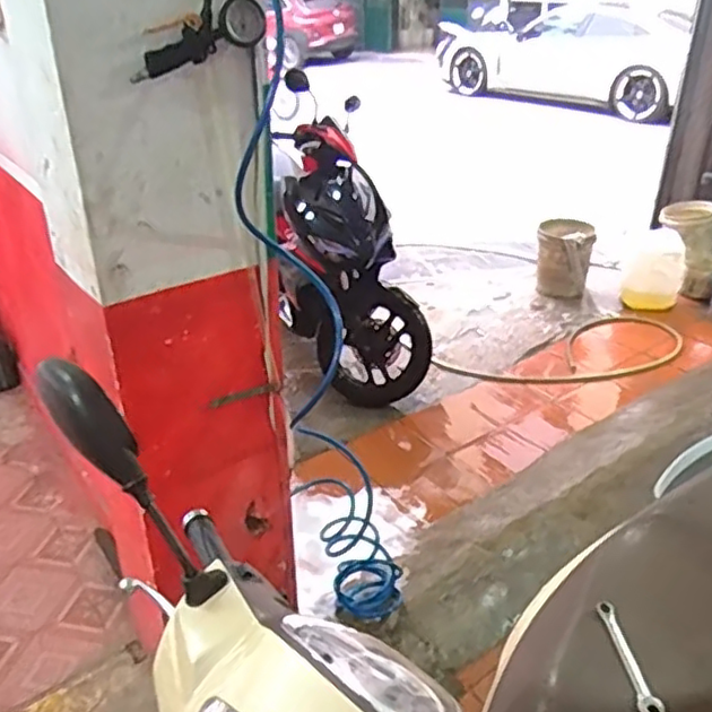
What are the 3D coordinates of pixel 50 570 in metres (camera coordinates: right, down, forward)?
(-0.904, 0.633, 2.119)

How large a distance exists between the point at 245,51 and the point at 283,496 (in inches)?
37.48

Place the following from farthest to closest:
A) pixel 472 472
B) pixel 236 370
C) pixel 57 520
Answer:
pixel 472 472 > pixel 57 520 > pixel 236 370

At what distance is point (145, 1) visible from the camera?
1051 mm

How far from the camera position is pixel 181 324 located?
1311 mm

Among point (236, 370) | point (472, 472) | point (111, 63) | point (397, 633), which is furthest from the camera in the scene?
point (472, 472)

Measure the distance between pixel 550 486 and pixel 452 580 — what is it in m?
0.532

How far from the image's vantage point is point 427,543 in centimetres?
219.6

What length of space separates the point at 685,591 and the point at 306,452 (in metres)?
1.734

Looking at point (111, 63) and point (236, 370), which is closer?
point (111, 63)

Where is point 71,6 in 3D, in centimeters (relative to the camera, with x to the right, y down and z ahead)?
(-40.0, -49.2, 100.4)

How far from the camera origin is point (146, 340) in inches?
50.54

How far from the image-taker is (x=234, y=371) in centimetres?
143.8

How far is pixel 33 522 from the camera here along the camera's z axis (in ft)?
7.510

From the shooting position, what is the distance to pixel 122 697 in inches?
68.40

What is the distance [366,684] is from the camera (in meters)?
0.645

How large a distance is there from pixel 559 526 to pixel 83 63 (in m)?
1.842

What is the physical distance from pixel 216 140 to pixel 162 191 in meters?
0.126

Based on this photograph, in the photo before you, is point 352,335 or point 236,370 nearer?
point 236,370

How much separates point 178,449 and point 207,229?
1.505 ft

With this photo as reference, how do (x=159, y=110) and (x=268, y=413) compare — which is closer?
(x=159, y=110)

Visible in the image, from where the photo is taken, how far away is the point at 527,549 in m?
2.141

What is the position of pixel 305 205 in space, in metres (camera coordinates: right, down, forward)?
(-0.197, -0.590, 2.787)
